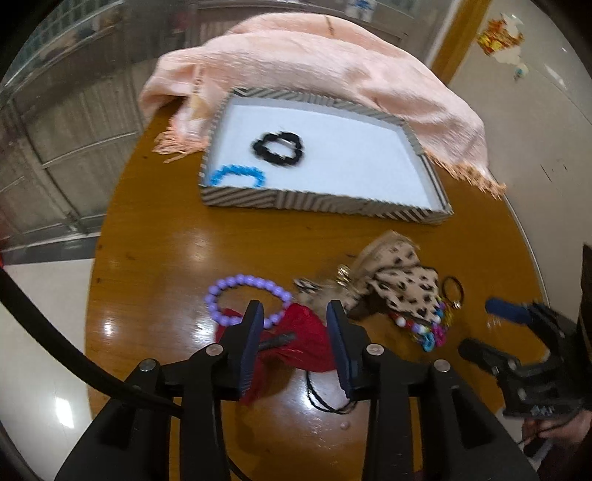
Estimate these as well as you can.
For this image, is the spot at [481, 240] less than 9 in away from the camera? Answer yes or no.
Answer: No
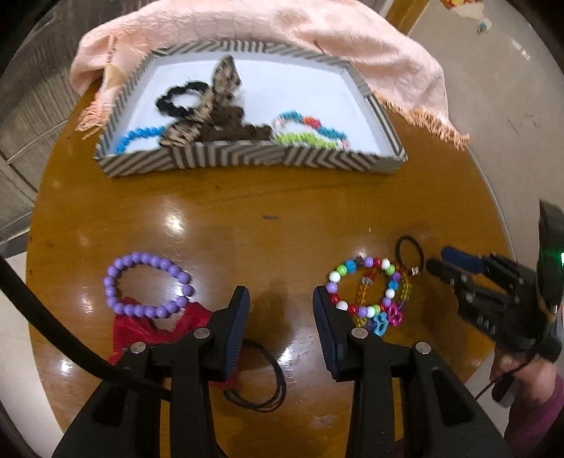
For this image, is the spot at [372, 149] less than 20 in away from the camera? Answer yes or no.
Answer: Yes
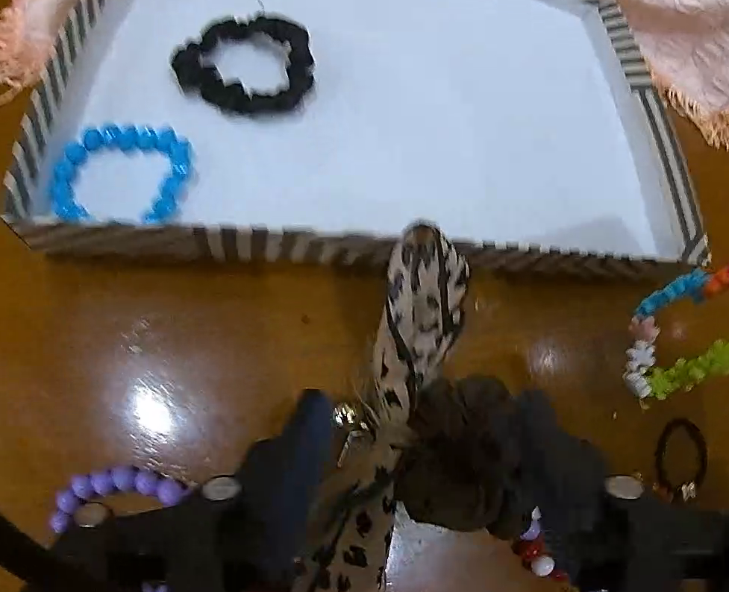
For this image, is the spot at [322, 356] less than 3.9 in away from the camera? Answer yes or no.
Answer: No
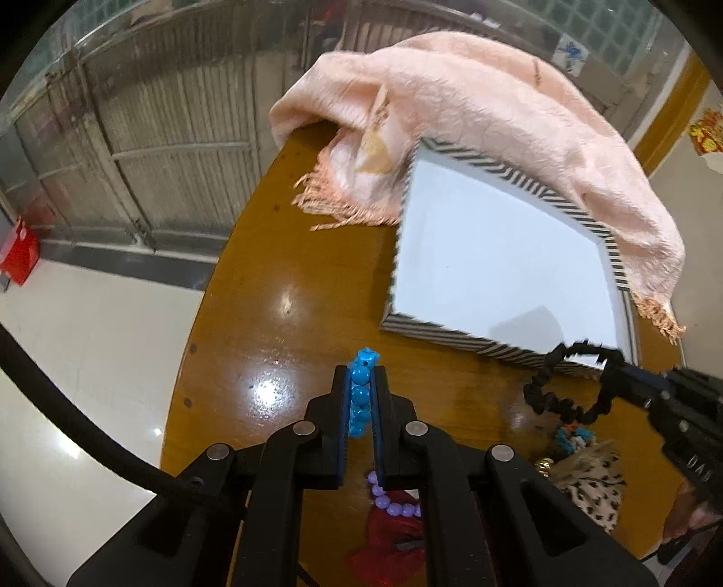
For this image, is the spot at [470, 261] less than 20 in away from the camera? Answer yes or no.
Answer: Yes
